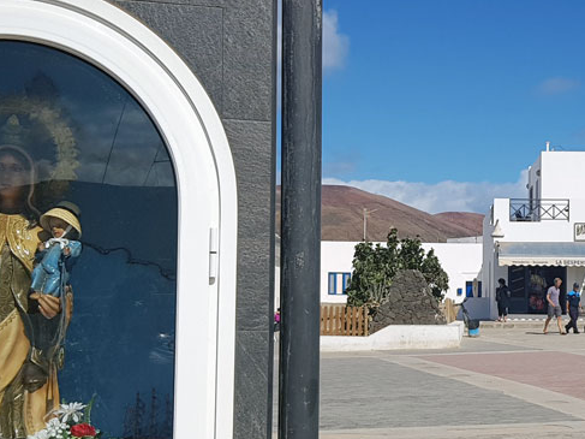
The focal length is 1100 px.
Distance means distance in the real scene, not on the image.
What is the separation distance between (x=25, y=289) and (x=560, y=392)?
13.0 m

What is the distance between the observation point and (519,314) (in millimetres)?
44236

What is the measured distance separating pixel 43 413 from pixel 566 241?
4046cm

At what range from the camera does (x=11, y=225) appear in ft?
13.3

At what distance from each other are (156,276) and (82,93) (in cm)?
70

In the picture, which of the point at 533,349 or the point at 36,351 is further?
the point at 533,349

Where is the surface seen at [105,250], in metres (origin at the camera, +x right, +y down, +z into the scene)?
(-0.67, 0.12, 4.10)

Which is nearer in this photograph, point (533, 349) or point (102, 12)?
point (102, 12)

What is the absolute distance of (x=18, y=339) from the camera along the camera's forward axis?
4.03 metres

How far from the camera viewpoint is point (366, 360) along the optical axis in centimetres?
2491

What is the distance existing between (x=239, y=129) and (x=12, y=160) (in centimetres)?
81

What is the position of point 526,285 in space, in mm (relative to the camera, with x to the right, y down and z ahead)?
(9554, 2679, 44084)

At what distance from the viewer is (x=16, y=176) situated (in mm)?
4085

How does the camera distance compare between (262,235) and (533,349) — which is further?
(533,349)

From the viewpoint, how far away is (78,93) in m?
4.08

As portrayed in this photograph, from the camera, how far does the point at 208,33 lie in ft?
13.1

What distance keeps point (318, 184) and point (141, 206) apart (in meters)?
0.79

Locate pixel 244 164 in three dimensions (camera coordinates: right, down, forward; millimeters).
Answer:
(-164, -193, 3967)

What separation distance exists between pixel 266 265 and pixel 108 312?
605mm

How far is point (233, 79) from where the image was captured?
13.1 feet

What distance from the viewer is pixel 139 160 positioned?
407 centimetres
